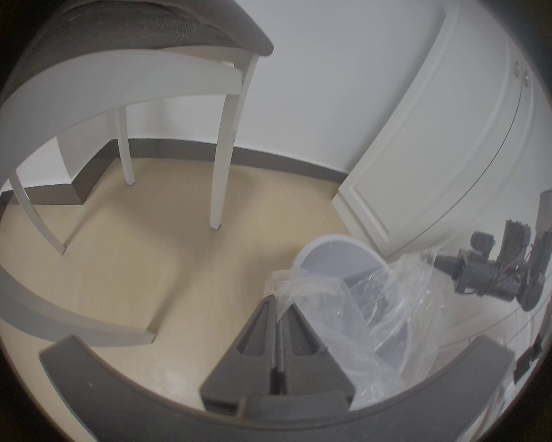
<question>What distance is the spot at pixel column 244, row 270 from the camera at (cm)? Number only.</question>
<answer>37.6</answer>
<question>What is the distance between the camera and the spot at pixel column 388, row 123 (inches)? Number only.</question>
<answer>16.9</answer>
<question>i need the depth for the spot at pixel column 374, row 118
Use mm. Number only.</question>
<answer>612</answer>
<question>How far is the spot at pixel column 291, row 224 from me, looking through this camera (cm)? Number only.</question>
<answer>55.5</answer>
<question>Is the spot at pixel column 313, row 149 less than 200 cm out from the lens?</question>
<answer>yes</answer>
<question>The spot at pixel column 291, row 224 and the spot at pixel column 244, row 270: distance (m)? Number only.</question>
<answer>0.259</answer>
